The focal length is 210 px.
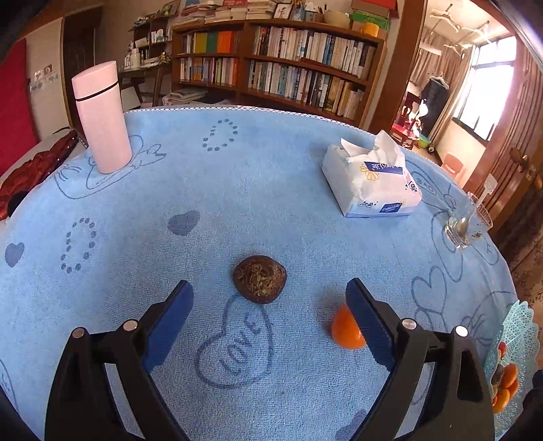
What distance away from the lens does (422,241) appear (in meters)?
0.23

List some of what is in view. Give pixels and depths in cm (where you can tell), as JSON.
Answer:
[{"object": "soft tissue pack", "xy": [371, 181], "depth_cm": 21.4}, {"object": "pink cylindrical flask", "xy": [101, 117]}]

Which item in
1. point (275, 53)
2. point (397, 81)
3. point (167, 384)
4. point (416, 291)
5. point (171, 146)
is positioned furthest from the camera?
point (275, 53)

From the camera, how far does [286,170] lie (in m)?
0.27

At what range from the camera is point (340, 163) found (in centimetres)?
23.3

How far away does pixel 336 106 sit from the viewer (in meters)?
0.99

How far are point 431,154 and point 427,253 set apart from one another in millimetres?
4213

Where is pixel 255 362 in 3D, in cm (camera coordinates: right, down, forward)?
(-1.0, 10.3, 13.0)

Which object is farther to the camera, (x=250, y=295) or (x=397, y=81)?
(x=397, y=81)

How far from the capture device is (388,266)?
0.20 m

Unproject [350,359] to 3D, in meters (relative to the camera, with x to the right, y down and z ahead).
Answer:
(0.067, 0.112, 0.137)

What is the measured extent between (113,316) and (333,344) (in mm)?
184

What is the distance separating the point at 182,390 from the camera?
10.5cm

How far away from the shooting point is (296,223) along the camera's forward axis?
0.712 ft

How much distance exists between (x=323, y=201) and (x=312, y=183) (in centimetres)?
3.3

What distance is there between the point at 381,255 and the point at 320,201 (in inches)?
3.80

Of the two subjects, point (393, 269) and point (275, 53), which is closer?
point (393, 269)

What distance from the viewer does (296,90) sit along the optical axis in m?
1.06
